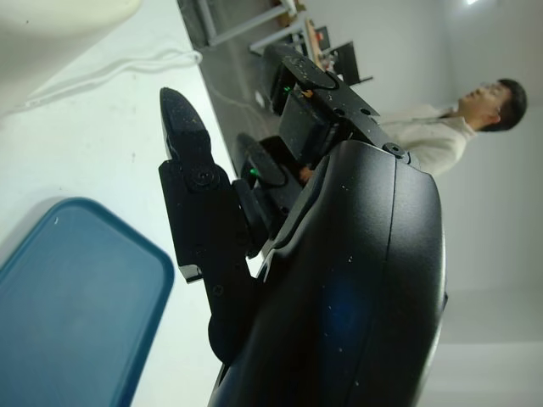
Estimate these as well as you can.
Depth order question: does pixel x=146, y=197 come after the tray @ x=77, y=304 going away from the camera? Reply YES or NO. -> YES
Looking at this photo, would you say pixel x=523, y=44 is nearer to the camera than pixel x=172, y=303? Reply YES or NO. -> NO
Given pixel x=508, y=30 and pixel x=99, y=45, return the one farther from the camera. -> pixel x=508, y=30
In this picture, how far from the camera is pixel x=437, y=38 (feet)? -> 8.7
What distance is pixel x=533, y=136 from the camera at (feet)? -> 7.6
